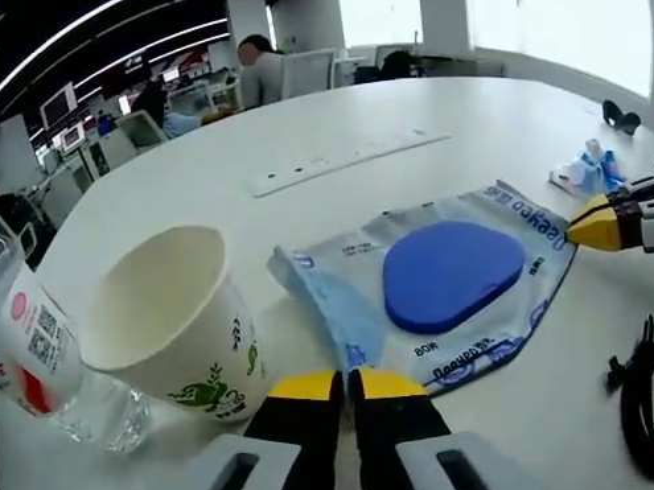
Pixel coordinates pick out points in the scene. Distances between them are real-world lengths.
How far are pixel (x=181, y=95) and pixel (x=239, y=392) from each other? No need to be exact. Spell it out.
three hundred centimetres
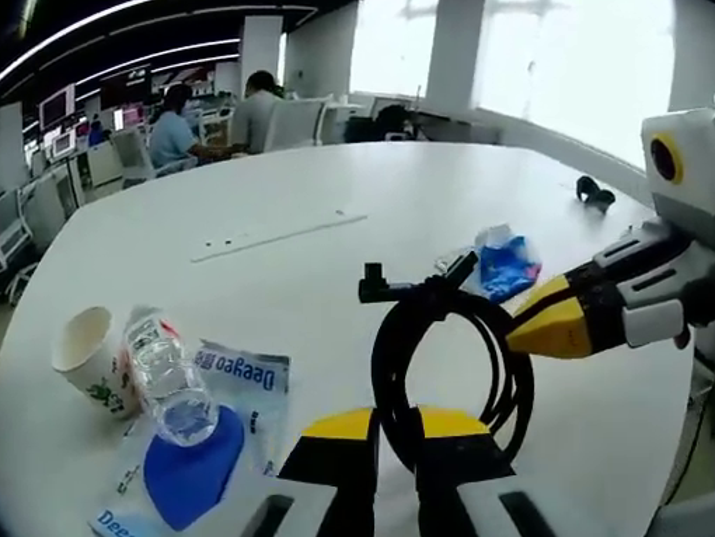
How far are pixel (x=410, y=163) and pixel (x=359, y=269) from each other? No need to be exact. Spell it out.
fifty-eight centimetres
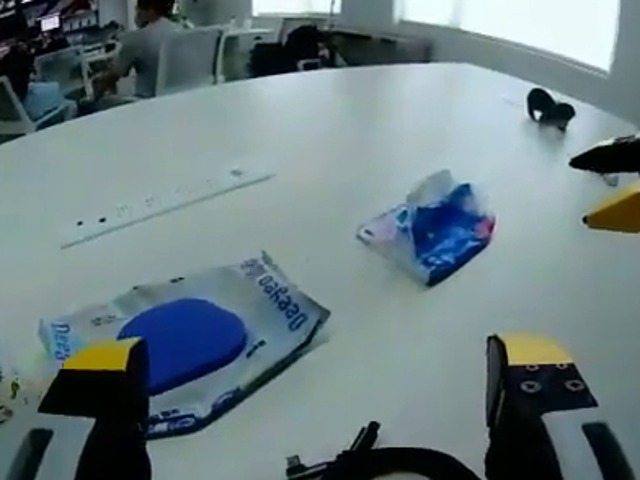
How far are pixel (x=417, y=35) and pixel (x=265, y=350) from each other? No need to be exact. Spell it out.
two hundred seventy centimetres
